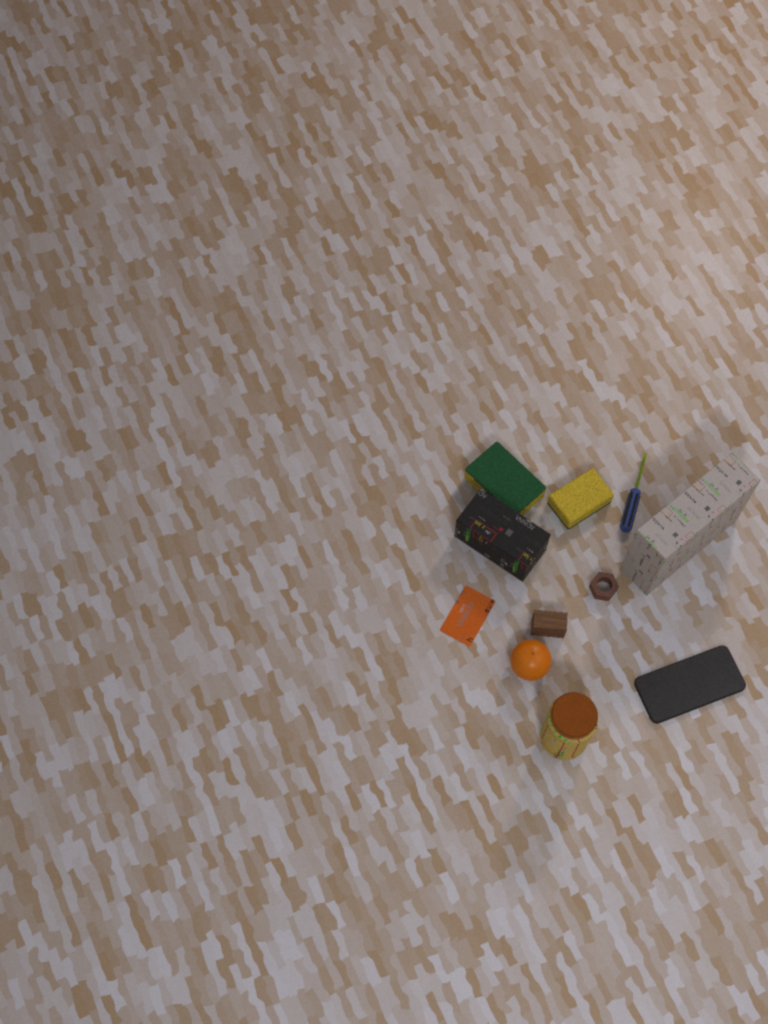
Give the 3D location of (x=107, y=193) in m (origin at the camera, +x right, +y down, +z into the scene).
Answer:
(-0.486, -0.560, 2.515)

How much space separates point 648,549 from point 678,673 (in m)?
0.207

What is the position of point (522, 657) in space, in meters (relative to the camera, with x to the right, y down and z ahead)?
(0.206, 0.217, 2.128)

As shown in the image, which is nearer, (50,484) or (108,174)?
(50,484)

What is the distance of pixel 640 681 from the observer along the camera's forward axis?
85.15 inches

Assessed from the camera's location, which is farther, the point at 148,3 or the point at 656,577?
the point at 148,3

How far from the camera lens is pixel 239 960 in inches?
79.03

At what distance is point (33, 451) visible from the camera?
7.600 feet

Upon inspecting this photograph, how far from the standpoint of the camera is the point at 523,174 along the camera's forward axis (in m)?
2.538

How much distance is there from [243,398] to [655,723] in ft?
2.760

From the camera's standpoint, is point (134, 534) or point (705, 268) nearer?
point (134, 534)

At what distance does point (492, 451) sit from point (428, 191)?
534 mm

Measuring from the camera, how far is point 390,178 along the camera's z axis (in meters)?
2.532

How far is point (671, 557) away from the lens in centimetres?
210.7

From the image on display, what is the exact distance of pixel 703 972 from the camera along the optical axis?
2.005 m

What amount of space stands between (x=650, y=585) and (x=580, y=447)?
0.273 m

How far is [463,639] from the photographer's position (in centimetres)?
219.5
